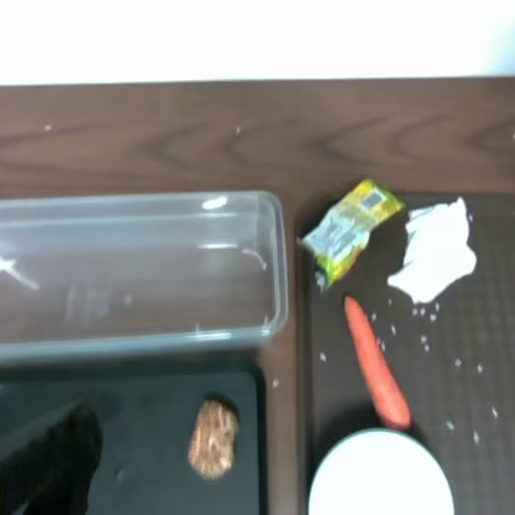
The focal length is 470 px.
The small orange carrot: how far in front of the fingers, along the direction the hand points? Around 25.9 cm
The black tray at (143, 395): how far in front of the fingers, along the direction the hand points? Around 26.5 cm
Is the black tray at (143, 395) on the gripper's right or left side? Left
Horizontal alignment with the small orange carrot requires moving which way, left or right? Right
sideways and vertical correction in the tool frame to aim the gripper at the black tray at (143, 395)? Left by 16.7 cm, then down by 23.7 cm
